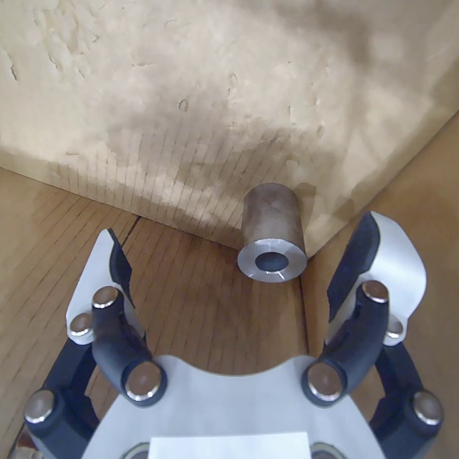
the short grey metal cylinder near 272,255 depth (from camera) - 0.138 meters.
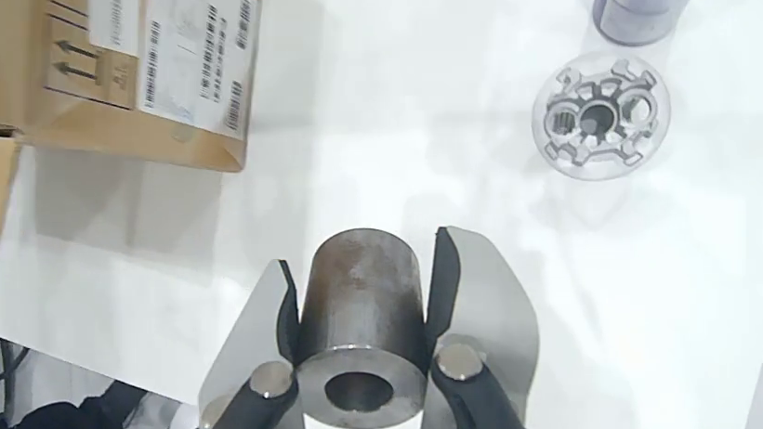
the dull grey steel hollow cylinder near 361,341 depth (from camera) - 0.103 meters.
